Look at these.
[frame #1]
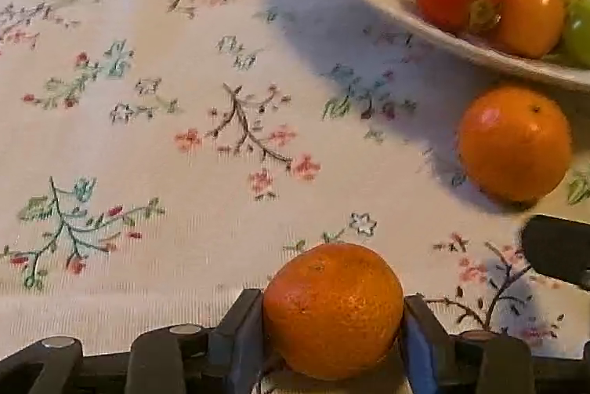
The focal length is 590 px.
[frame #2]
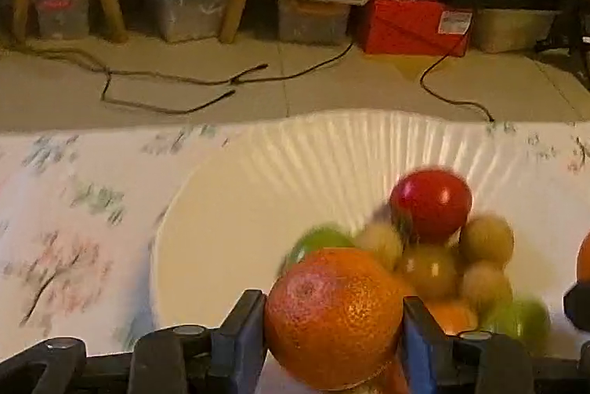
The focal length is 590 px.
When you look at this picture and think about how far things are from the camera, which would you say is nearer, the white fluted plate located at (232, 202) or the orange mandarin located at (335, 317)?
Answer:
The orange mandarin.
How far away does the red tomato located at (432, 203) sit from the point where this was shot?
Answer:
10.3 inches.
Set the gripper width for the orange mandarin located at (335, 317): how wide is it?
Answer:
1.3 inches.
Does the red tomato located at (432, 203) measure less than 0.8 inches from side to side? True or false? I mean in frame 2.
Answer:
False.
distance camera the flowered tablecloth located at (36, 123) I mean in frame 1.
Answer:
8.3 inches.
